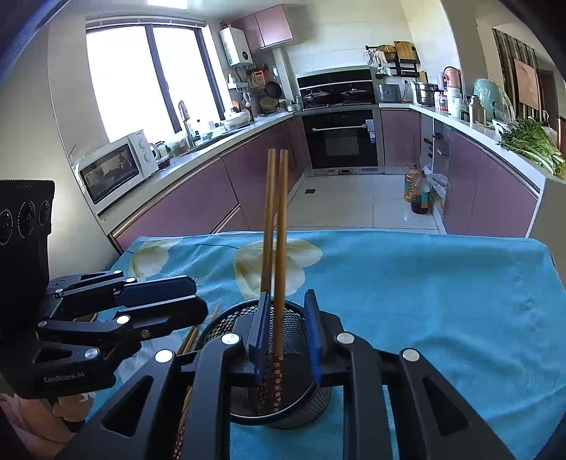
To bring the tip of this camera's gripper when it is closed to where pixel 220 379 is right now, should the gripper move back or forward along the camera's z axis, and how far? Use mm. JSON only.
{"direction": "back", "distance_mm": 75}

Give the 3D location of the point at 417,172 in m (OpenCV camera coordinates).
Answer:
(1.029, -0.558, 1.391)

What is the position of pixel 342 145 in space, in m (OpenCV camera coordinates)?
(0.615, -1.053, 2.089)

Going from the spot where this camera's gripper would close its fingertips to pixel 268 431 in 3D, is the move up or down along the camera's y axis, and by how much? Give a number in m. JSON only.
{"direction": "down", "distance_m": 0.131}

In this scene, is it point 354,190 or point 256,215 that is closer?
point 256,215

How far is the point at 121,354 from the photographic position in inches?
2.63

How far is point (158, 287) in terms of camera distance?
0.409 feet

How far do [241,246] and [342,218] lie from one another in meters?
1.44

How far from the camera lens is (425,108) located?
1.18m

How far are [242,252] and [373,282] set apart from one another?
0.657 feet

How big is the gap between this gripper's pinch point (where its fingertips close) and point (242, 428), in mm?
142

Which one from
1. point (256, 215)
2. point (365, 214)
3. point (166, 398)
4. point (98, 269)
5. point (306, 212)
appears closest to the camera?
point (166, 398)

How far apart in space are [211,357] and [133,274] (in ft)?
1.46

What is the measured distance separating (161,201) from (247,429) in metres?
0.82

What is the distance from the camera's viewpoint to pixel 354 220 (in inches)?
63.06

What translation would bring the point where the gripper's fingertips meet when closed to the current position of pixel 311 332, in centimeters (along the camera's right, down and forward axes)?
(1.0, -0.1, -4.7)

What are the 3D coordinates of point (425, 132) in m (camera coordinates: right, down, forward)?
(1.186, -0.949, 1.362)

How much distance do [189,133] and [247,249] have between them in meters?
1.49

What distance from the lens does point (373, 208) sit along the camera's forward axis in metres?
1.68

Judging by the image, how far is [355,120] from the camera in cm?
184.8

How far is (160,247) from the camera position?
0.42 metres

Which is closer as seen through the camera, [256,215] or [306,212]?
[256,215]

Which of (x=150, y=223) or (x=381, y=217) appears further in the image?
(x=381, y=217)

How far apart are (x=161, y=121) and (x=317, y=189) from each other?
1.61 meters

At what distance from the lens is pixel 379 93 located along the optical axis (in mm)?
1705

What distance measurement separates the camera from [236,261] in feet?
1.08

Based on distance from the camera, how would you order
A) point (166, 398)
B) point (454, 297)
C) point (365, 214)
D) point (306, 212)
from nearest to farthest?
1. point (166, 398)
2. point (454, 297)
3. point (365, 214)
4. point (306, 212)
